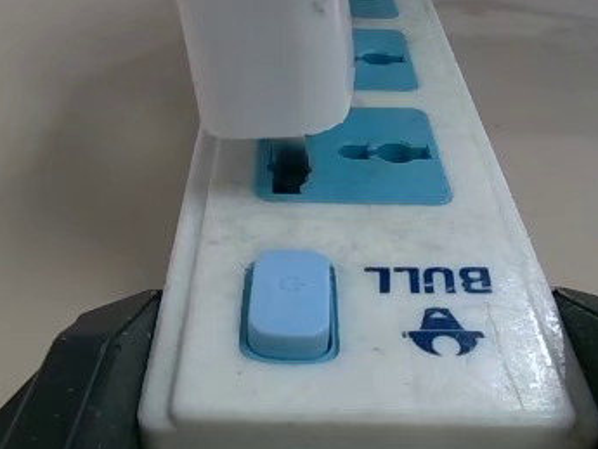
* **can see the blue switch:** true
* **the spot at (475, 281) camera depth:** 10 cm
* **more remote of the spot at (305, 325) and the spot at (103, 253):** the spot at (103, 253)
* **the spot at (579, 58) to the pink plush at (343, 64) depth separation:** not visible
